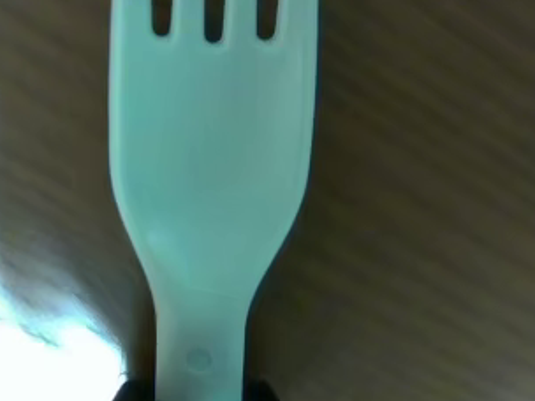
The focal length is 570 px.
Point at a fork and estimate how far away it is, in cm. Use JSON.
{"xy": [210, 97], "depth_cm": 7.2}
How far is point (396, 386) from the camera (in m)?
0.097
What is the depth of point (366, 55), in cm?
7.4
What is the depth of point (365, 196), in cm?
8.2
